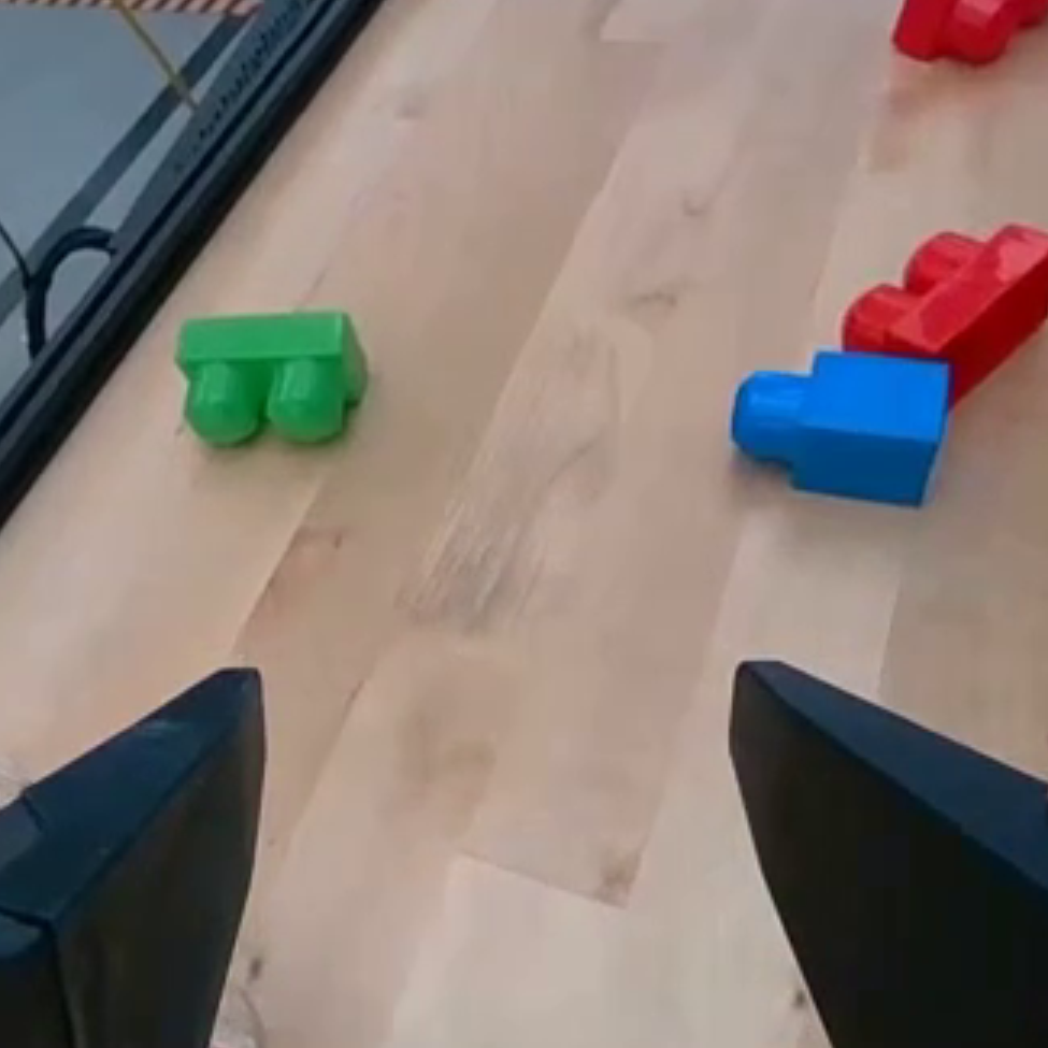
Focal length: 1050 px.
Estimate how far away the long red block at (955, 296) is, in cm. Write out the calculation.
Actual span ≈ 4.4 cm
Edge pixels: (916, 254), (1008, 353)
Span in the image = √((1008 − 916)² + (353 − 254)²) = 135 px
Depth = focal length × actual span ÷ span in the image = 1050 × 4.4 ÷ 135 = 34.2 cm
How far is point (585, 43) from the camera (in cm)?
49.2
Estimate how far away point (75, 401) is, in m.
0.42
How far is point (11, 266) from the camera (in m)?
2.00
